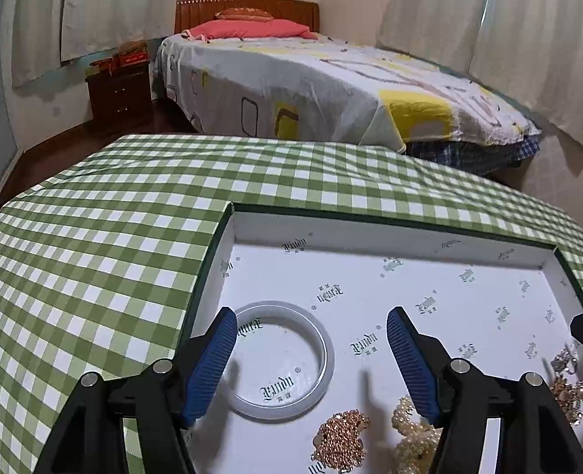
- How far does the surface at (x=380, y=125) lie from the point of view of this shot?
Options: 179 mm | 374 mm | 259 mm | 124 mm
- 374 mm
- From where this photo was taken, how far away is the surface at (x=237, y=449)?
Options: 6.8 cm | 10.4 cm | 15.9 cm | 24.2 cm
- 10.4 cm
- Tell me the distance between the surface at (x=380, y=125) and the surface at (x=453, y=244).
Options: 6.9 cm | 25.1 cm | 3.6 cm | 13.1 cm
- 25.1 cm
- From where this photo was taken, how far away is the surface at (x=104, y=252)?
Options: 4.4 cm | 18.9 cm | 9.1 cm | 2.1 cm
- 18.9 cm
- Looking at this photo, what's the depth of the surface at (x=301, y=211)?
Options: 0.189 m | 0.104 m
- 0.189 m
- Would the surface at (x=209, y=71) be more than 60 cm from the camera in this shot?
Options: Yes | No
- Yes
